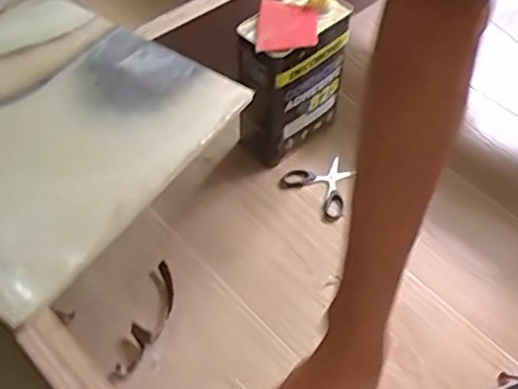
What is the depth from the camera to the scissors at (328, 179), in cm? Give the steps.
Edges: (285, 173), (343, 215)
Actual span across the view ≈ 11.5 cm
Span in the image = √((343 - 285)² + (215 - 173)²) = 72 px
Focal length ≈ 610 px
Depth = focal length · actual span / span in the image = 610 · 11.5 / 72 = 97.4 cm
